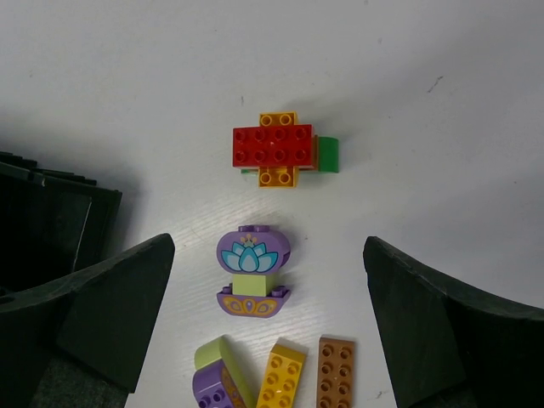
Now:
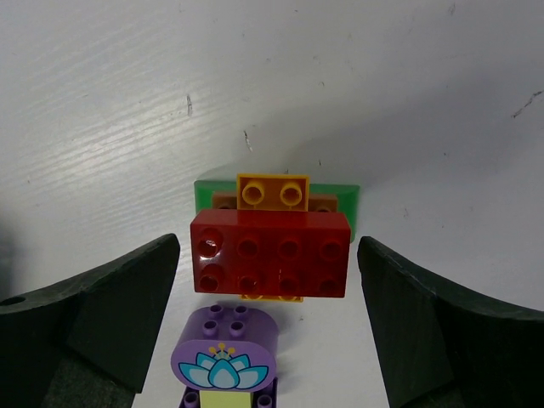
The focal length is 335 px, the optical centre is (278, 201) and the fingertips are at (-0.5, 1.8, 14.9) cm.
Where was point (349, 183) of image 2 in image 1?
[331, 136]
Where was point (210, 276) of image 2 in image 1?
[240, 152]
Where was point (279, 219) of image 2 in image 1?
[277, 127]
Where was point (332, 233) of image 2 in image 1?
[302, 127]
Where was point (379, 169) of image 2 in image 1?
[350, 129]
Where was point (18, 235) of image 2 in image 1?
[142, 182]
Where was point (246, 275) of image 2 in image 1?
[258, 150]
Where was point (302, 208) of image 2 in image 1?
[290, 125]
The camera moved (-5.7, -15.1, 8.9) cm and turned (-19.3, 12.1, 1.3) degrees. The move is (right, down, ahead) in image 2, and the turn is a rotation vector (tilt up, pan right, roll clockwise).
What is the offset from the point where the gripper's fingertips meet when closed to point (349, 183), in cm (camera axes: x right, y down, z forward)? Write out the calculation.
Match in image 1: (331, 136)
Lens distortion: small
Without the rotation = (331, 136) rotated by (19.3, -12.1, -1.3) degrees = (258, 6)
Parallax in y = 6 − 183 = -177 px
Pixels from centre = 6 − 201 = -195 px
Depth = (focal length × move down − pixels from centre × move ahead) / parallax = (335 × (-15.1) − (-195) × 8.9) / (-177) = (-5058.5 − (-1735.5)) / (-177) = -3323 / (-177) = 18.8 cm
Right of the camera = (x − centre x) × depth / focal length = (349 − 278) × 18.8 / 335 = 4.0 cm
Down from the camera = (y − centre y) × depth / focal length = (183 − 201) × 18.8 / 335 = -1.0 cm
From the fingertips = (right, down, depth) − fingertips = (4.0, -1.0, 18.8) − (-0.5, 1.8, 14.9) = (4.5, -2.8, 3.9) cm
Between the fingers? no
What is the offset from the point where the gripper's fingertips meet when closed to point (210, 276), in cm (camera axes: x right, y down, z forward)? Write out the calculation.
Match in image 1: (240, 152)
Lens distortion: small
Without the rotation = (240, 152) rotated by (19.3, -12.1, -1.3) degrees = (153, 21)
Parallax in y = 21 − 276 = -255 px
Pixels from centre = 21 − 201 = -180 px
Depth = (focal length × move down − pixels from centre × move ahead) / parallax = (335 × (-15.1) − (-180) × 8.9) / (-255) = (-5058.5 − (-1602)) / (-255) = -3456.5 / (-255) = 13.6 cm
Right of the camera = (x − centre x) × depth / focal length = (210 − 278) × 13.6 / 335 = -2.8 cm
Down from the camera = (y − centre y) × depth / focal length = (276 − 201) × 13.6 / 335 = 3.0 cm
From the fingertips = (right, down, depth) − fingertips = (-2.8, 3.0, 13.6) − (-0.5, 1.8, 14.9) = (-2.3, 1.2, -1.3) cm
Between the fingers? maybe
